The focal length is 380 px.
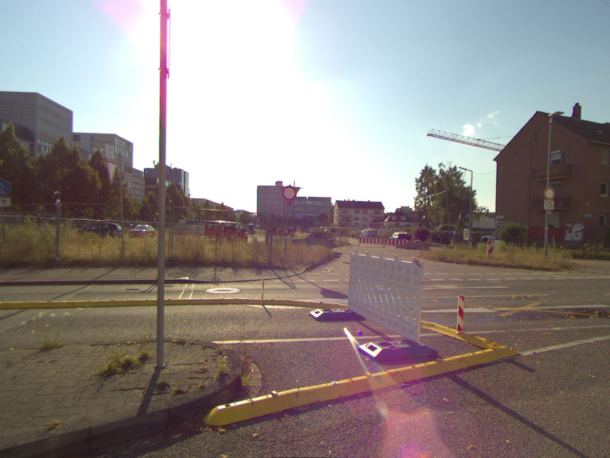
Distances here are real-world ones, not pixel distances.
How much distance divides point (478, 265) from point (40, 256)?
17456 millimetres

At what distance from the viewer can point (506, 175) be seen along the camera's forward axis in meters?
39.9

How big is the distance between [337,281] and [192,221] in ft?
192

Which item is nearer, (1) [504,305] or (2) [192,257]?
(1) [504,305]

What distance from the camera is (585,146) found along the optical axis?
108ft

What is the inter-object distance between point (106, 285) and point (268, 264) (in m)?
5.82

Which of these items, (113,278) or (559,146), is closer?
(113,278)

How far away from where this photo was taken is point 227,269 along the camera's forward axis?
1210 cm

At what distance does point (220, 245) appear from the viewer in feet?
44.1

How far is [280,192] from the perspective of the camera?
583 inches

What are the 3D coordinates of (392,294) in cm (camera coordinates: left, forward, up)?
(-119, 512, -86)

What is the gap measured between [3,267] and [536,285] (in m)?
15.4

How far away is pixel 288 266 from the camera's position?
1378 centimetres

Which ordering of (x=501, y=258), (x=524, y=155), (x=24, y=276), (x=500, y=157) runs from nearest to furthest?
(x=24, y=276), (x=501, y=258), (x=524, y=155), (x=500, y=157)

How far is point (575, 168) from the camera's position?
109 feet

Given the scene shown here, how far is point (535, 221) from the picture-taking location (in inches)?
1445

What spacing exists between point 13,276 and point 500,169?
4282cm

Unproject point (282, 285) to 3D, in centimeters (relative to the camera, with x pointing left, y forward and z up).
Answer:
(58, 954, -137)

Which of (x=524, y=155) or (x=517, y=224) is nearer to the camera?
(x=517, y=224)

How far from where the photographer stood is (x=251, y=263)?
13446 millimetres

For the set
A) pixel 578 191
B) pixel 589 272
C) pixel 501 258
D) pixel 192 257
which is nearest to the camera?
pixel 192 257

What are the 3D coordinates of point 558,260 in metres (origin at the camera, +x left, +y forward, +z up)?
(-12.07, 17.73, -1.47)

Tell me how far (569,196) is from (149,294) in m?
37.7
